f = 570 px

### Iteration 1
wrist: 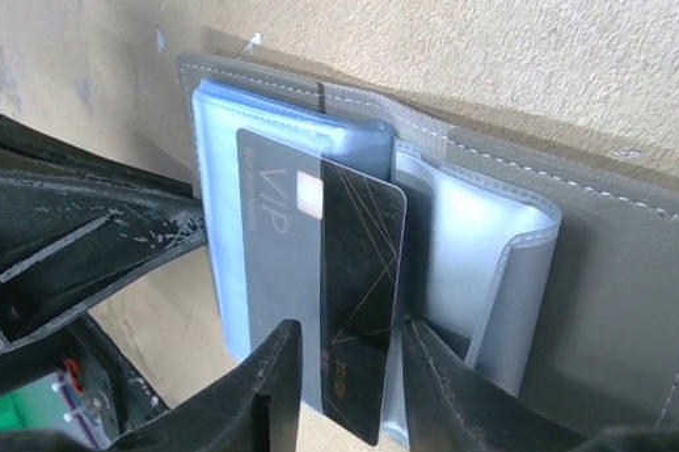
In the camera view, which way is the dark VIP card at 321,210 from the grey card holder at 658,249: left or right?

left


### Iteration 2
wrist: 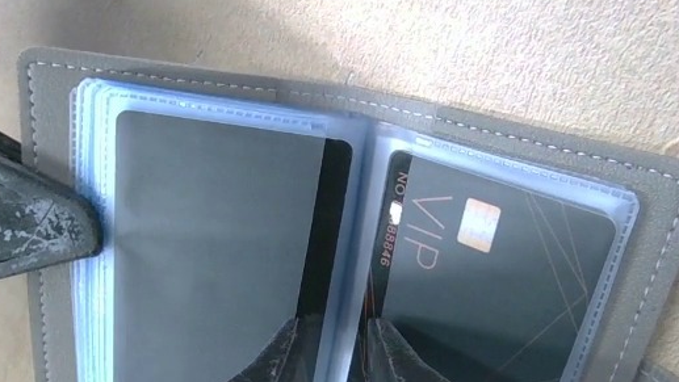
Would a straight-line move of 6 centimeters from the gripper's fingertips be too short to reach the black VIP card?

no

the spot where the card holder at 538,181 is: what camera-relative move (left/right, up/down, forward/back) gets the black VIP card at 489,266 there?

0.9 centimeters to the right, 1.8 centimeters up, 0.9 centimeters back

